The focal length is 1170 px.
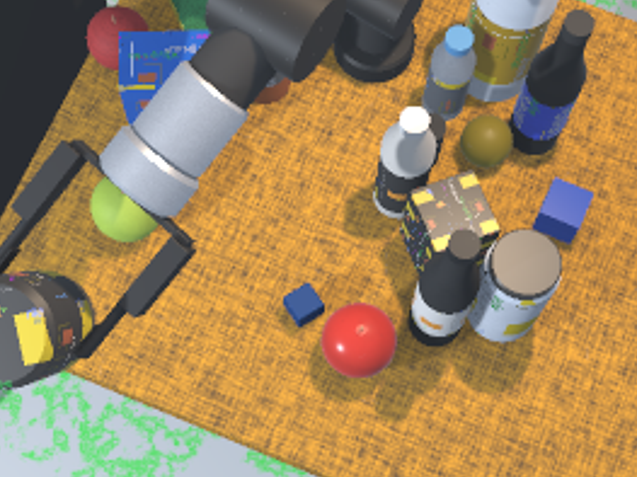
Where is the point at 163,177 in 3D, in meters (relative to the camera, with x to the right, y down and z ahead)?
(-0.116, -0.045, 0.878)

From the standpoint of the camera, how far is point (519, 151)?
1.367 meters

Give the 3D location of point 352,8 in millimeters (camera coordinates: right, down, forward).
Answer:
(37, -248, 1293)

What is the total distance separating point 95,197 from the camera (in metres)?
1.267

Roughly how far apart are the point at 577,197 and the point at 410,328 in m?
0.235

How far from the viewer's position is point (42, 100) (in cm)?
184.7

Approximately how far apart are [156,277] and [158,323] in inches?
15.19

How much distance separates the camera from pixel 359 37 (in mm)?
1353

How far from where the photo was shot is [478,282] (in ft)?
3.763

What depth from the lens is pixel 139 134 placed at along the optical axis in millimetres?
885

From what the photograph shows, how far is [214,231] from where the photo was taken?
4.333 feet

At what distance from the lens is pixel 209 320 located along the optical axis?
128.1cm
